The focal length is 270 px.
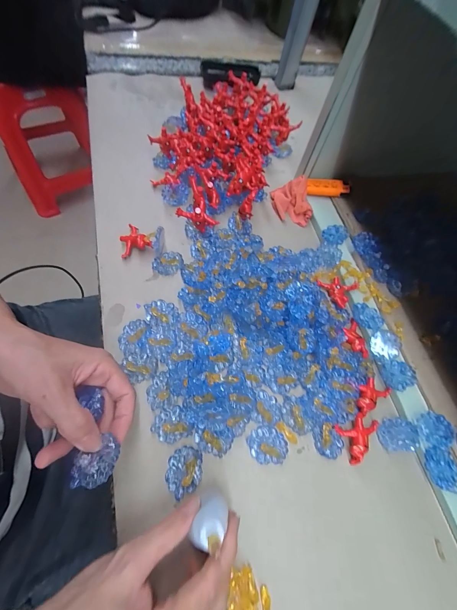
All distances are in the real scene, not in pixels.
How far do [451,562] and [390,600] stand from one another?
63 millimetres

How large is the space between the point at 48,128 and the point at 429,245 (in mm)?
1514

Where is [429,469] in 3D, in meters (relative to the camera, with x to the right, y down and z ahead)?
(0.193, 0.158, 0.256)

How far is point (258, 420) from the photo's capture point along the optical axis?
264 mm

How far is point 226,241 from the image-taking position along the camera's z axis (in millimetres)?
350

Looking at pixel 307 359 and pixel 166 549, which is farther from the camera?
pixel 307 359

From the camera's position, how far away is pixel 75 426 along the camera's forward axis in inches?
7.47

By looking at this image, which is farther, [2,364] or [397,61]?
[397,61]

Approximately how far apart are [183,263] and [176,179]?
132mm

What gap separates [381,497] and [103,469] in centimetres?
25.4

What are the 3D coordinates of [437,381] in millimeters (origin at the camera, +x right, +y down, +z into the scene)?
(228, 84, 291)

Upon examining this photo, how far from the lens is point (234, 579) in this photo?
210 mm

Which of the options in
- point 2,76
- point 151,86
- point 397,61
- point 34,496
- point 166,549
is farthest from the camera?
point 2,76

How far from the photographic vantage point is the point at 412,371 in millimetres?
290

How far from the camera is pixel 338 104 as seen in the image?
1.022 ft

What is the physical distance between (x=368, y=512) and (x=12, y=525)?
0.377 metres

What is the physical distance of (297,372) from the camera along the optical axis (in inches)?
11.26

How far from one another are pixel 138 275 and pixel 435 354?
1.160ft

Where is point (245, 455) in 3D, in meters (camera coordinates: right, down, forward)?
(0.016, 0.141, 0.251)

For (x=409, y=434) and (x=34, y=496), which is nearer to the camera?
(x=409, y=434)

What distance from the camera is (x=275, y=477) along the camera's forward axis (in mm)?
247

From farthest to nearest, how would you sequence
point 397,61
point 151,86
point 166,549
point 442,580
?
point 151,86 → point 397,61 → point 442,580 → point 166,549

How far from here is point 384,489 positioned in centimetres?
25.7
